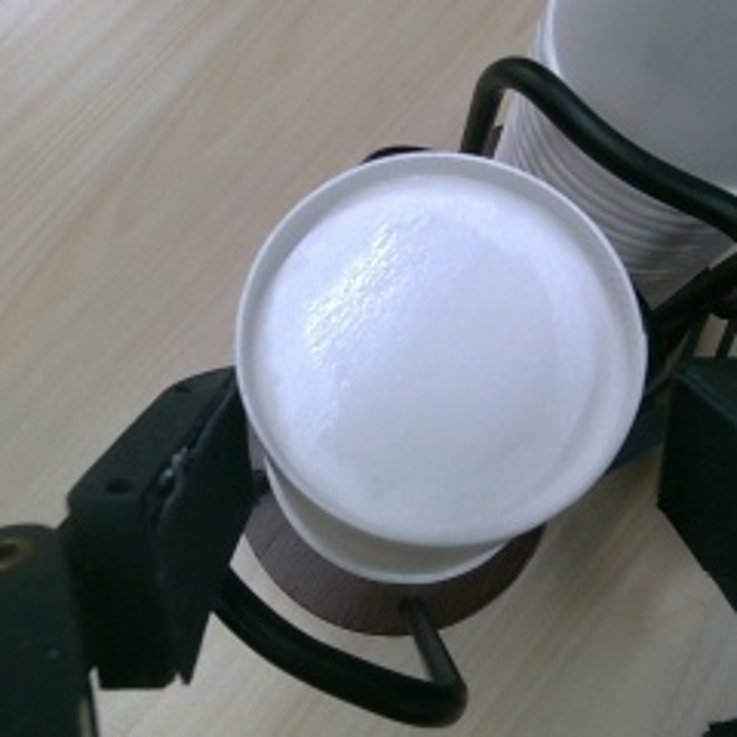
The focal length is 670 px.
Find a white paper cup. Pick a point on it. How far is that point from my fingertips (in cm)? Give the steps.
Where the fingertips would meet: pixel (450, 413), depth ~ 11.4 cm
White paper cup: pixel (440, 342), depth ~ 9.9 cm
Forward = object depth - fingertip depth = 9.9 - 11.4 = -1.5 cm
Right of the fingertips ~ -0.3 cm
Down from the fingertips ~ -1.1 cm
Straight-line distance = sqrt(forward**2 + right**2 + down**2) = sqrt((-1.5)**2 + (-0.3)**2 + (-1.1)**2) = 1.9 cm
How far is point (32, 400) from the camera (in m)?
0.24
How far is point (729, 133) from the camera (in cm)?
12.6
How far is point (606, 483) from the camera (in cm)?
23.6
